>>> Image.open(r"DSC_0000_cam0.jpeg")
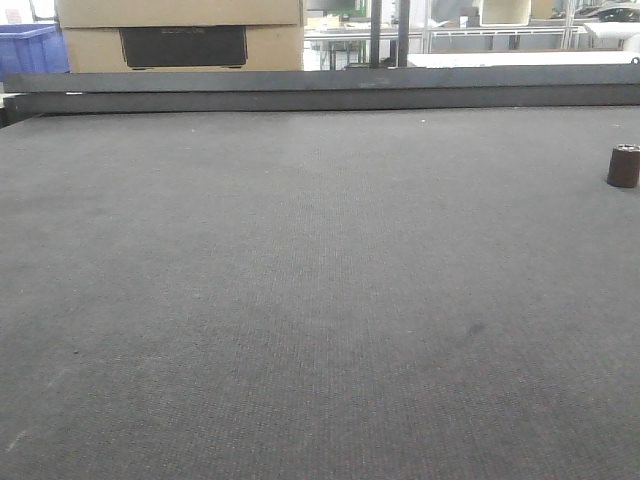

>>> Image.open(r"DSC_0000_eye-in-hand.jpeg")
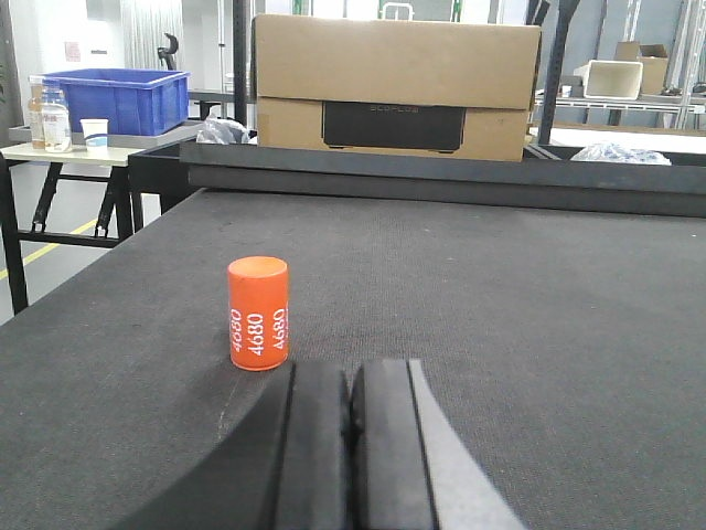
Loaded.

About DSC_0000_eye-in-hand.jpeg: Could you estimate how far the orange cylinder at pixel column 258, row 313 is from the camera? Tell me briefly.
Estimated at 40 cm.
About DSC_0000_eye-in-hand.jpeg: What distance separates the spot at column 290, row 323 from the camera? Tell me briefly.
Close to 50 cm.
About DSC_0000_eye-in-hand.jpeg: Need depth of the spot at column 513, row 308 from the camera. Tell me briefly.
Around 55 cm.
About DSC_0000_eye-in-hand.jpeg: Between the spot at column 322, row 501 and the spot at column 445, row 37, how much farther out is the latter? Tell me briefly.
78 cm, approximately.
